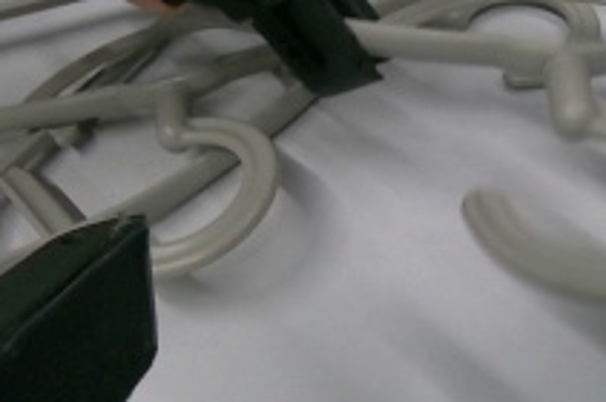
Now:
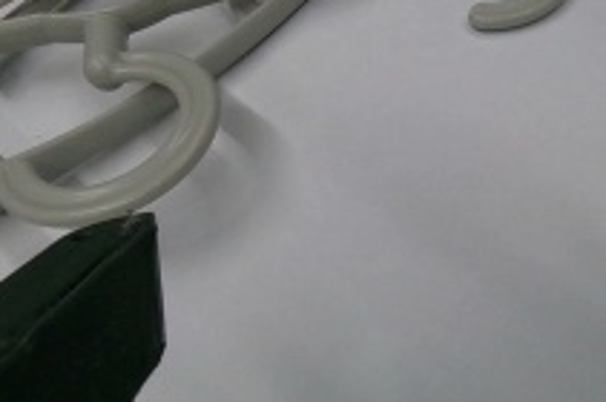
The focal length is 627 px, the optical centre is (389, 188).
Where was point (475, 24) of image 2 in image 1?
[510, 83]
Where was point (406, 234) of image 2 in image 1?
[450, 282]
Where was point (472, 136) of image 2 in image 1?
[509, 189]
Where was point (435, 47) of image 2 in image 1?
[472, 105]
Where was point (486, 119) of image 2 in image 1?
[522, 172]
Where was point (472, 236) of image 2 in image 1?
[511, 284]
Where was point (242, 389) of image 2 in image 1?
out of view
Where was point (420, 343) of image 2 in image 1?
[466, 385]
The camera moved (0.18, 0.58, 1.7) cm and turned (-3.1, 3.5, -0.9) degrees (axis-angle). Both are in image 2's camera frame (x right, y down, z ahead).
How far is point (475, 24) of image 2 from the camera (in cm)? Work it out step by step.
Same point in image 1: (510, 83)
Lens distortion: small
Corrected for the turn = (510, 83) rotated by (3.1, -3.5, 0.9) degrees = (474, 51)
Disparity in y = 51 − 24 = 27 px
Pixels from centre = 51 − 188 = -137 px
Depth = (focal length × move down − pixels from centre × move ahead) ÷ disparity = (627 × 0.58 − (-137) × 1.7) ÷ 27 = (363.66 − (-232.9)) ÷ 27 = 596.56 ÷ 27 = 22.1 cm
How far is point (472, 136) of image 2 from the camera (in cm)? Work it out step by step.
Same point in image 1: (509, 189)
Lens distortion: small
Corrected for the turn = (509, 189) rotated by (3.1, -3.5, 0.9) degrees = (470, 157)
Disparity in y = 157 − 136 = 21 px
Pixels from centre = 157 − 188 = -31 px
Depth = (focal length × move down − pixels from centre × move ahead) ÷ disparity = (627 × 0.58 − (-31) × 1.7) ÷ 21 = (363.66 − (-52.7)) ÷ 21 = 416.36 ÷ 21 = 19.8 cm
